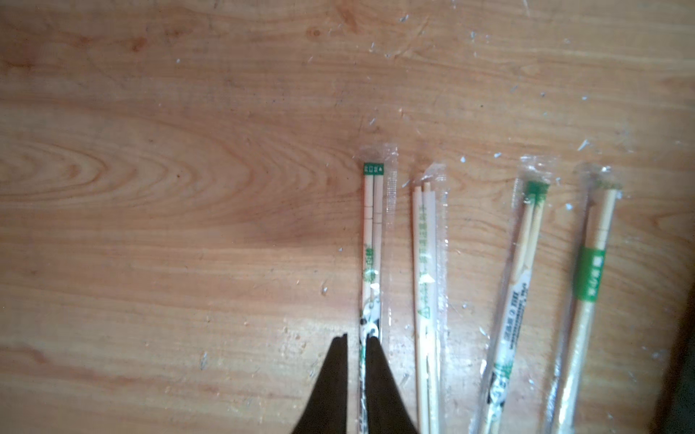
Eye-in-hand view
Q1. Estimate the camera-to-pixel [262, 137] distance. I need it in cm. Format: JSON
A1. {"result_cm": 13.4}

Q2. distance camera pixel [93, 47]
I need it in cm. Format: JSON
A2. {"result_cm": 13.2}

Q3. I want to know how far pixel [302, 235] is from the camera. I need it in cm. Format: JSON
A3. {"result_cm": 13.9}

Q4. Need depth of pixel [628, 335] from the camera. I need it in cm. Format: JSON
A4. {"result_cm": 14.1}

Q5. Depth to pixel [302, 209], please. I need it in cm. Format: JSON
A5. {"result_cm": 13.7}

